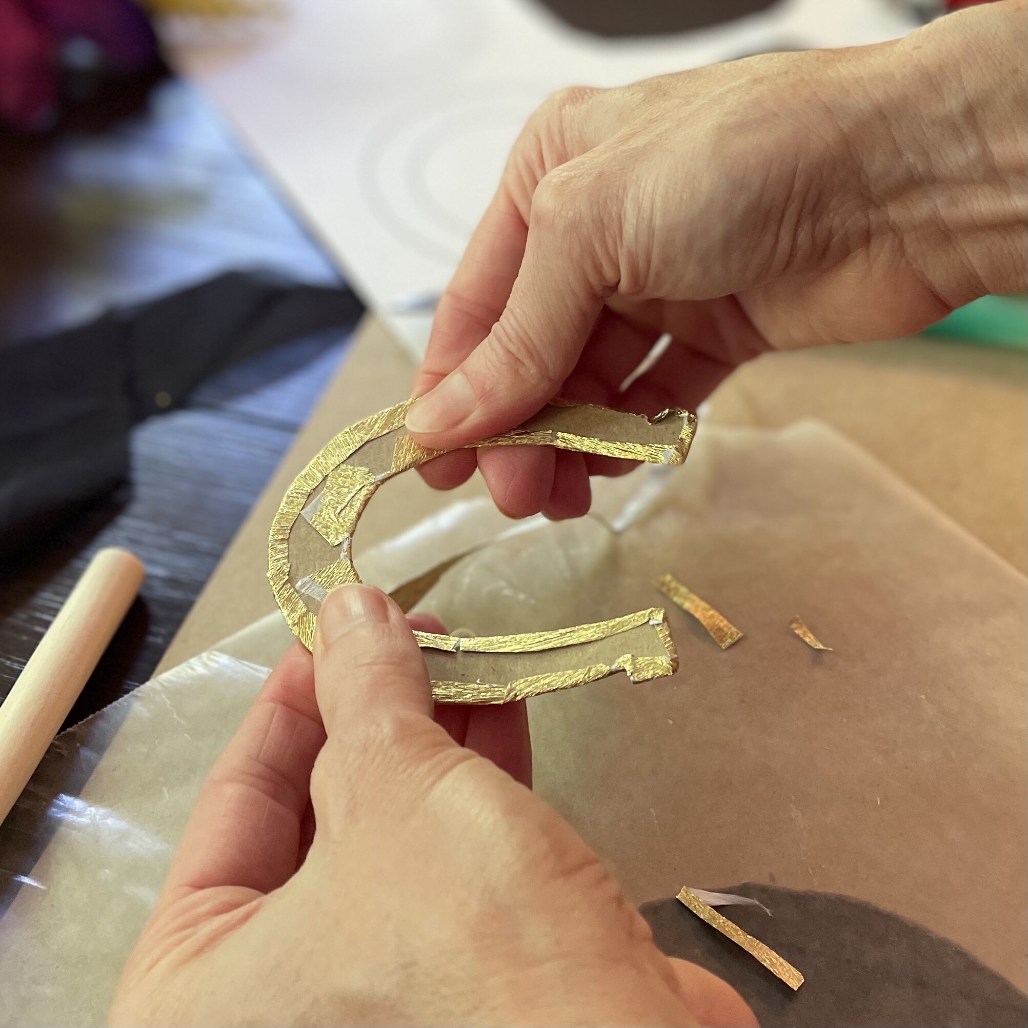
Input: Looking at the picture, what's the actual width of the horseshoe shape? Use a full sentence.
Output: In reality, the horseshoe shape is 0.061 m wide.
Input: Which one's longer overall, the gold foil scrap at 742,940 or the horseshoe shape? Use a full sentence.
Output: Judging true size, the larger of the gold foil scrap at 742,940 and the horseshoe shape is the horseshoe shape.
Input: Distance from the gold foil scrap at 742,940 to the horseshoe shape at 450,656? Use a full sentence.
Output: The segment joining the horseshoe shape at 450,656 and the gold foil scrap at 742,940 has a length of 0.088 m.
